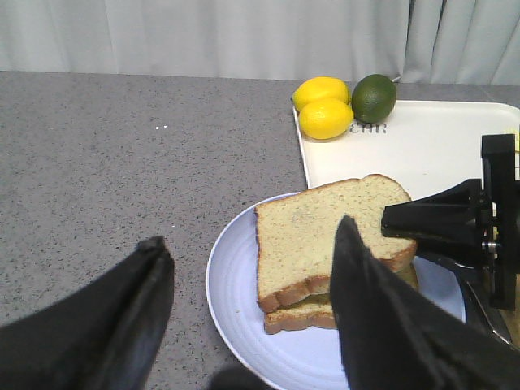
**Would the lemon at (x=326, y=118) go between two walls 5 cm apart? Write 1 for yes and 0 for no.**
0

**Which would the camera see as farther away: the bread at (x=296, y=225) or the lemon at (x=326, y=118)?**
the lemon

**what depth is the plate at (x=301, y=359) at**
32.4 cm

